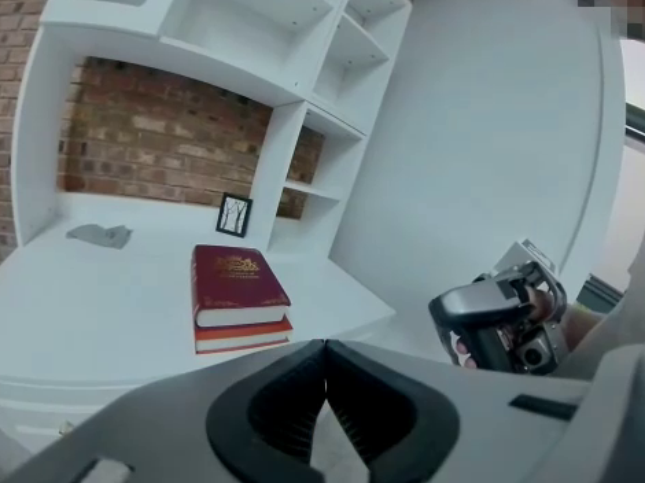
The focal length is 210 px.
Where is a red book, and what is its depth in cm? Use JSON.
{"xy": [236, 288], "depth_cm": 34.3}
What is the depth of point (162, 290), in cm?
36.8
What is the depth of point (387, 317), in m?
0.571
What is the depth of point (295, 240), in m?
0.898
